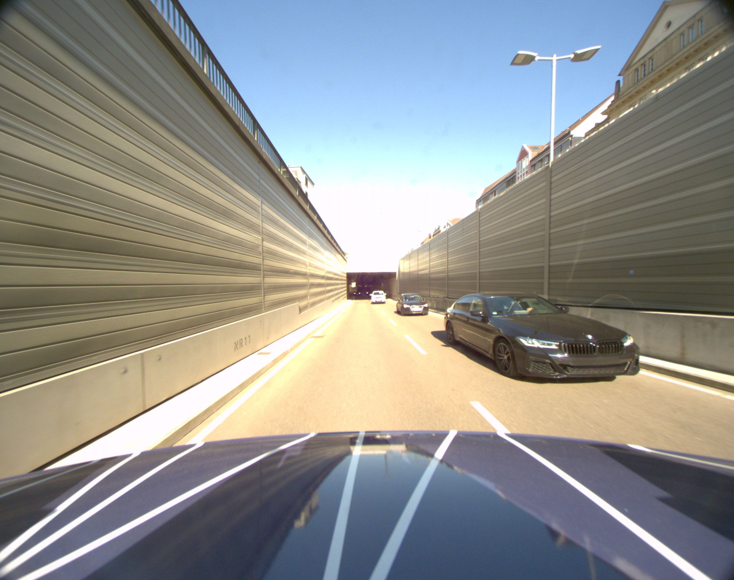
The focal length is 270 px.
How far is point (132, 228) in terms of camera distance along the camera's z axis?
10.5ft

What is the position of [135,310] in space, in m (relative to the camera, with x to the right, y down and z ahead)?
(-2.81, 0.25, 3.20)

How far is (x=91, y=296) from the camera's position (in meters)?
2.66

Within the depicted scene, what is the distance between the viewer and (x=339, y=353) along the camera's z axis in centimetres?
758

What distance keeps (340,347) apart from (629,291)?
281 inches

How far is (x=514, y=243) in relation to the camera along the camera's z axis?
33.3 ft

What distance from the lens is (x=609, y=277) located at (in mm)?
6207

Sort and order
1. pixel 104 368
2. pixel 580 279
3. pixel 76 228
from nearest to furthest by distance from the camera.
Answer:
pixel 76 228 < pixel 104 368 < pixel 580 279

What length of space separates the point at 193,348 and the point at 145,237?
5.90ft

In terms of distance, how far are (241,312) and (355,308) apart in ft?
73.4

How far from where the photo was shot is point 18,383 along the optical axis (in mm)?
2075

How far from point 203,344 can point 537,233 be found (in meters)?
9.68

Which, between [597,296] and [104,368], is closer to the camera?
[104,368]

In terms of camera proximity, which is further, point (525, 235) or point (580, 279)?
point (525, 235)

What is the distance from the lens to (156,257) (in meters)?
3.55

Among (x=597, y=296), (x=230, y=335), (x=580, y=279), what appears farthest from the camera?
(x=580, y=279)

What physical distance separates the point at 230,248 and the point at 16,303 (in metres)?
3.57

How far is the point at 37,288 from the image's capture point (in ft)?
7.35

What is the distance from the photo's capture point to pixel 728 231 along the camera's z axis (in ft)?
13.9

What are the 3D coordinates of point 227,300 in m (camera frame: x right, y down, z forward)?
(-2.84, 0.23, 5.41)

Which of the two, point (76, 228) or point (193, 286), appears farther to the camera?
point (193, 286)

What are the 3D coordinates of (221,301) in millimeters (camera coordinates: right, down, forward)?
(-2837, 242, 5181)

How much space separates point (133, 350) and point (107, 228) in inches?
55.7
